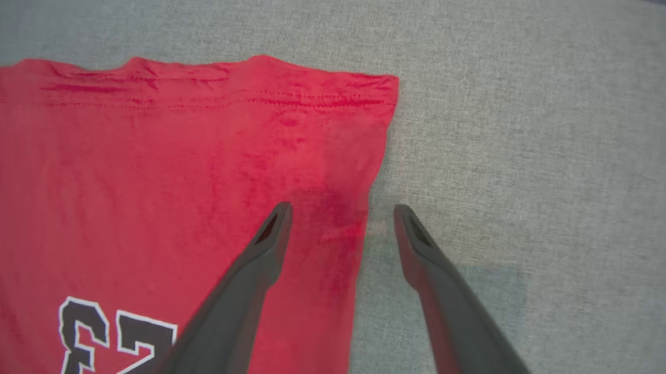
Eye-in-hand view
Input: What distance separates the point at x=500, y=51 from the point at x=104, y=146 (cm)? Just the number.
Output: 23.0
Input: How much distance lies between the point at x=511, y=38 and the point at x=400, y=54, point to point (cm)? Just the number.
Output: 6.1
Input: What's the distance from my viewpoint to the point at x=400, y=54 (cm)? Just the number.
Output: 13.7
